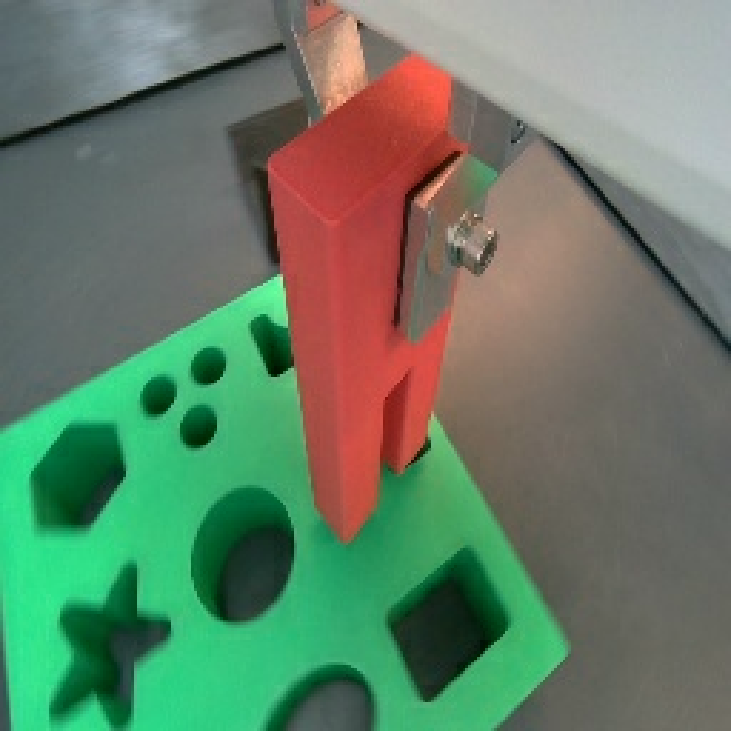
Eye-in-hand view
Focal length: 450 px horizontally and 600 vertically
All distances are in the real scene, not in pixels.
how far between the spot at x=324, y=218 and the spot at x=235, y=129
32.8 cm

I want to know how far the spot at x=161, y=481 is from the spot at x=406, y=304.
17.2 cm

Compute the depth of the spot at x=406, y=304 in camera coordinates.
13.4 cm

From the camera's point of view, is the spot at x=235, y=129 or the spot at x=324, y=218 farther away?
The spot at x=235, y=129

For this photo, is the spot at x=518, y=224 or the spot at x=161, y=481 closer to the camera?
The spot at x=161, y=481

Say the depth of the spot at x=81, y=169.
42.2 cm

Checking: how far is the spot at x=715, y=321 from my camera right now?
33.6 cm

